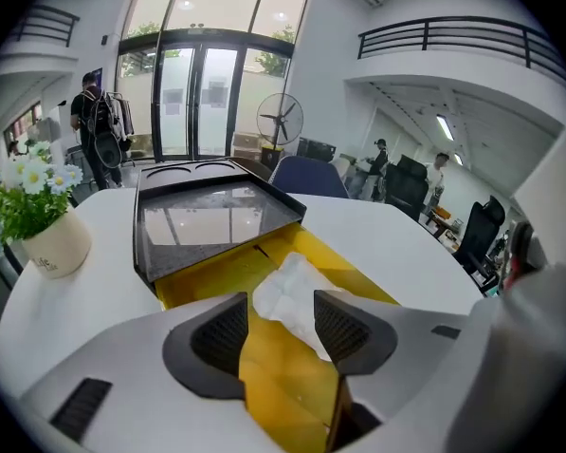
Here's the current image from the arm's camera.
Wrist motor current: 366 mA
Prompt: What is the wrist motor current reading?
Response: The wrist motor current is 366 mA.

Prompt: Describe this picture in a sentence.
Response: A gripper reaches over a yellow box with a dark lid on a white table, in a bright, open room with glass doors and a few people in the background.

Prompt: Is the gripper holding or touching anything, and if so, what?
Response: Possibly a crumpled white item

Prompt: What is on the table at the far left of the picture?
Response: It is a pale pot of white flowers with green leaves.

Prompt: Can you measure the pedestal fan located at (281, 121) to the surface at (186, 249) (meters)? Return JSON.
Response: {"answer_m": 2.28}

